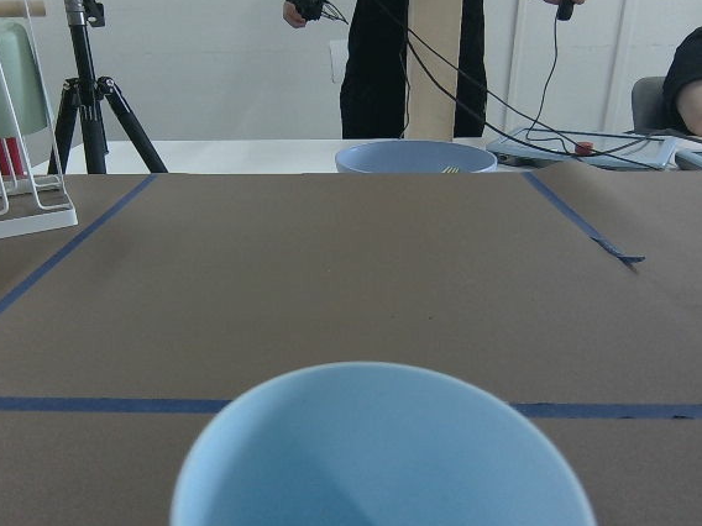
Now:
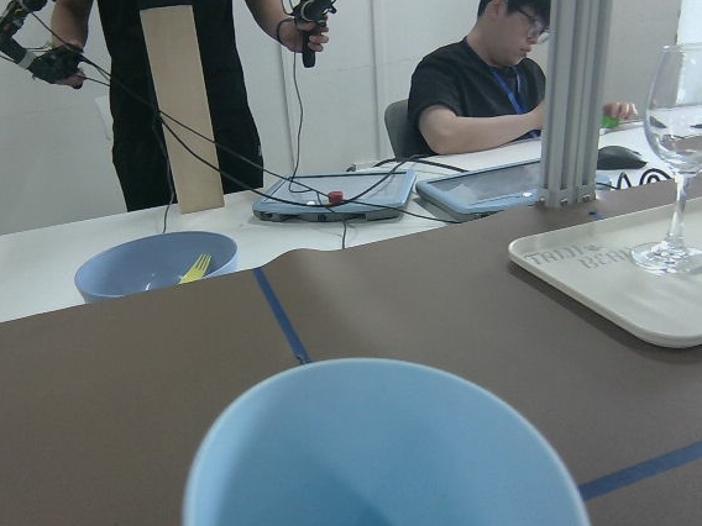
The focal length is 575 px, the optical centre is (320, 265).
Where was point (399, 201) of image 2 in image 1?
[659, 163]
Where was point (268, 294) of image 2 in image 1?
[544, 191]
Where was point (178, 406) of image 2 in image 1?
[470, 252]
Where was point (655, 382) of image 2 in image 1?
out of view
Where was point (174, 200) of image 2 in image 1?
[401, 135]
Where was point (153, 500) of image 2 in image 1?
[463, 310]
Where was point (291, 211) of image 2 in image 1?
[531, 156]
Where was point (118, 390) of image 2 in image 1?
[402, 232]
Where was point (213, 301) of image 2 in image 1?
[484, 189]
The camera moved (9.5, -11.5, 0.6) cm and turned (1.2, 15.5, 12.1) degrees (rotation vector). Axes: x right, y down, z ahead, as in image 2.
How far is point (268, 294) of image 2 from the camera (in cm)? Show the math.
In image 1: (544, 191)
Lens distortion: small
Corrected for the turn = (544, 191) rotated by (-1.2, -15.5, -12.1) degrees = (361, 181)
Shift in y = 181 - 294 = -113 px
Pixels from centre = 181 - 265 = -84 px
Depth = (focal length * move down - pixels from centre * move ahead) / shift = (575 * (-11.5) - (-84) * 0.6) / (-113) = (-6612.5 - (-50.4)) / (-113) = -6562.1 / (-113) = 58.1 cm
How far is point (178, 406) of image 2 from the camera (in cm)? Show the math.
In image 1: (470, 252)
Lens distortion: small
Corrected for the turn = (470, 252) rotated by (-1.2, -15.5, -12.1) degrees = (308, 250)
Shift in y = 250 - 406 = -156 px
Pixels from centre = 250 - 265 = -15 px
Depth = (focal length * move down - pixels from centre * move ahead) / shift = (575 * (-11.5) - (-15) * 0.6) / (-156) = (-6612.5 - (-9)) / (-156) = -6603.5 / (-156) = 42.3 cm
